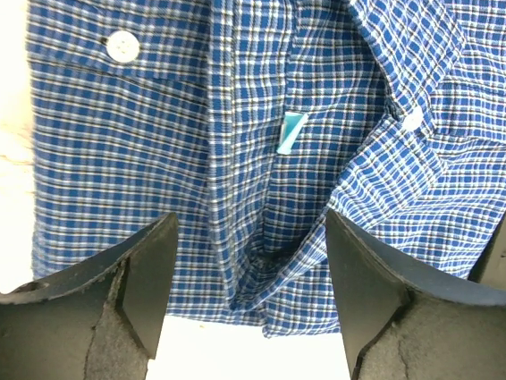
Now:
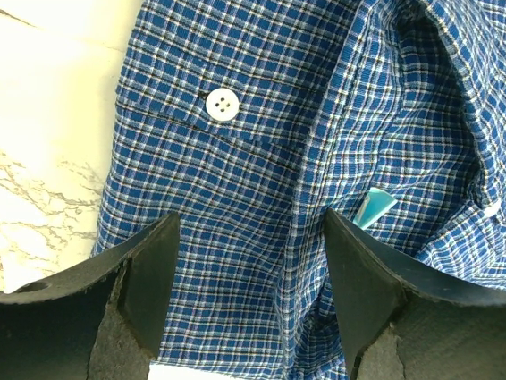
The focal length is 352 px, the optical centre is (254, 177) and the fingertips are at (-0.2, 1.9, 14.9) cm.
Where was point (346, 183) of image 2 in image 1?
[258, 108]
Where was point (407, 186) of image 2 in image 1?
[324, 108]
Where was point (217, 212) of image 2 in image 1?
[143, 155]
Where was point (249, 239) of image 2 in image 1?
[183, 182]
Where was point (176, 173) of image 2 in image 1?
[92, 119]
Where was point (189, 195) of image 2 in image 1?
[110, 140]
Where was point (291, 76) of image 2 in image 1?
[186, 11]
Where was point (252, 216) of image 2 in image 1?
[179, 157]
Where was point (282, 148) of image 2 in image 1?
[195, 86]
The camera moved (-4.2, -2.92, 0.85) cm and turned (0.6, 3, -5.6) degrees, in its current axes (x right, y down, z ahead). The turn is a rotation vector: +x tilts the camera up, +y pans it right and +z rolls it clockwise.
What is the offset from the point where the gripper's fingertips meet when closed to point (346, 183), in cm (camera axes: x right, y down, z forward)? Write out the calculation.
Same point in image 1: (258, 108)
Lens distortion: small
Without the rotation = (258, 108) rotated by (-0.6, -3, 5.6) degrees = (246, 112)
Parallax in x = 246 − 346 = -100 px
Pixels from centre = 246 − 254 = -8 px
Depth = (focal length × move right − pixels from centre × move ahead) ÷ parallax = (352 × (-4.2) − (-8) × 0.85) ÷ (-100) = (-1478.4 − (-6.8)) ÷ (-100) = -1471.6 ÷ (-100) = 14.7 cm
Right of the camera = (x − centre x) × depth ÷ focal length = (346 − 254) × 14.7 ÷ 352 = 3.8 cm
Down from the camera = (y − centre y) × depth ÷ focal length = (183 − 177) × 14.7 ÷ 352 = 0.3 cm
Offset = (right, down, depth) − fingertips = (3.8, 0.3, 14.7) − (-0.2, 1.9, 14.9) = (4.0, -1.6, -0.2) cm
Between the fingers? maybe
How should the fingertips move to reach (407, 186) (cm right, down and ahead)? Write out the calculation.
Same point in image 1: (324, 108)
Lens distortion: small
Without the rotation = (324, 108) rotated by (-0.6, -3, 5.6) degrees = (311, 119)
Parallax in x = 311 − 407 = -96 px
Pixels from centre = 311 − 254 = 57 px
Depth = (focal length × move right − pixels from centre × move ahead) ÷ parallax = (352 × (-4.2) − 57 × 0.85) ÷ (-96) = (-1478.4 − 48.45) ÷ (-96) = -1526.85 ÷ (-96) = 15.9 cm
Right of the camera = (x − centre x) × depth ÷ focal length = (407 − 254) × 15.9 ÷ 352 = 6.9 cm
Down from the camera = (y − centre y) × depth ÷ focal length = (186 − 177) × 15.9 ÷ 352 = 0.4 cm
Offset = (right, down, depth) − fingertips = (6.9, 0.4, 15.9) − (-0.2, 1.9, 14.9) = (7.1, -1.5, 1.0) cm
Between the fingers? no
